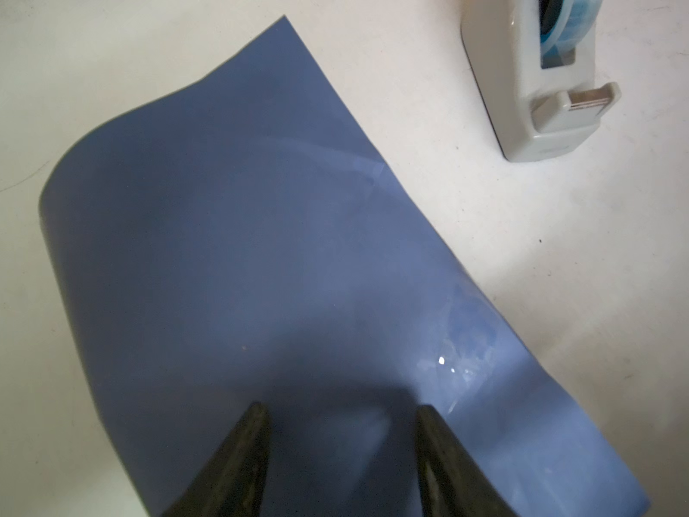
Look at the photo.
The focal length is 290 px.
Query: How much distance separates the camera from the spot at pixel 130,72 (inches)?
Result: 8.4in
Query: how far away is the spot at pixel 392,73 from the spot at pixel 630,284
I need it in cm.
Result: 20.7cm
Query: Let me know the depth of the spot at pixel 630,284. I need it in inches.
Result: 7.3in
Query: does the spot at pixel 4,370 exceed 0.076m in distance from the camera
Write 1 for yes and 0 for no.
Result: 1
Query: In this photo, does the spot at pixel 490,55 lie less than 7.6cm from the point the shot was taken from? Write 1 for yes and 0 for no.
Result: 0
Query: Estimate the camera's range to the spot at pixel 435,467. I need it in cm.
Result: 7.3cm
